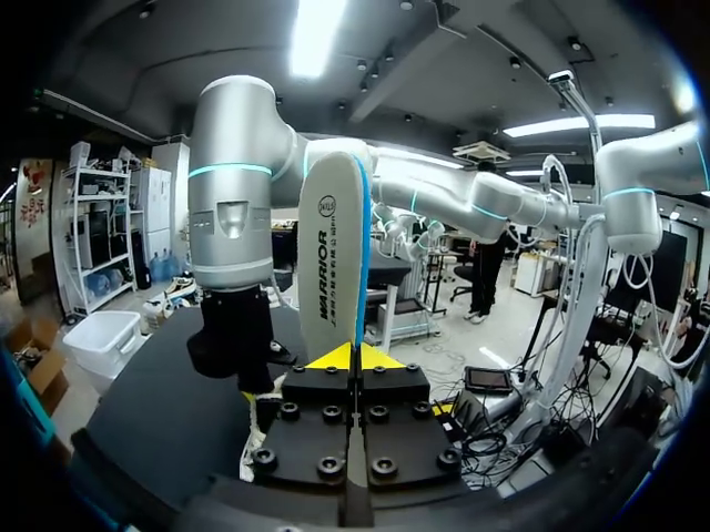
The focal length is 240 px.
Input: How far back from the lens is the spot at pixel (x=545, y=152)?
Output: 3.513 m from the camera.
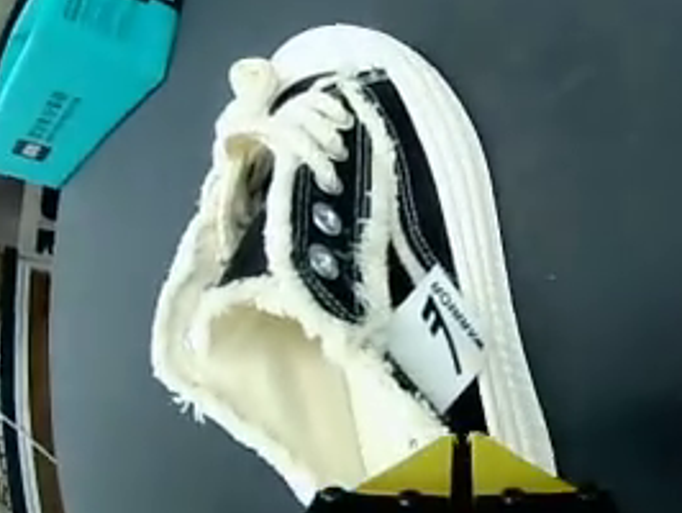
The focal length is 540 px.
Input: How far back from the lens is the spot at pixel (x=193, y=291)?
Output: 0.192 m from the camera.
